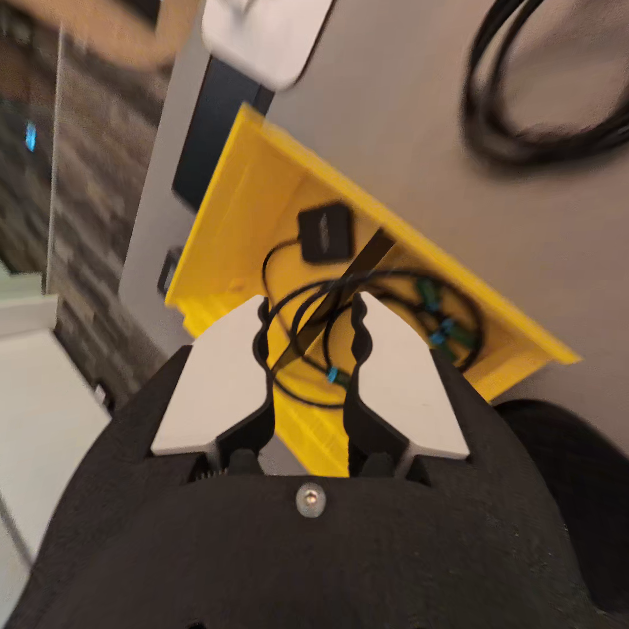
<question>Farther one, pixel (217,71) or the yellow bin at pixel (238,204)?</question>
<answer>Pixel (217,71).</answer>
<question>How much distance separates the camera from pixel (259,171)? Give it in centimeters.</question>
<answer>The depth is 25.0 cm.</answer>
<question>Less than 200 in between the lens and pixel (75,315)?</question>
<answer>yes</answer>
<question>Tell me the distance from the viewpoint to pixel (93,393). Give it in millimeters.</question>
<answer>Looks like 2385 mm.</answer>
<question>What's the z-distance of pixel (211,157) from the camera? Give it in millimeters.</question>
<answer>I'd estimate 357 mm.</answer>
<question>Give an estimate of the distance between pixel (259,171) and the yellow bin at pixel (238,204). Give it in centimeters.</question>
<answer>It's about 3.7 cm.</answer>
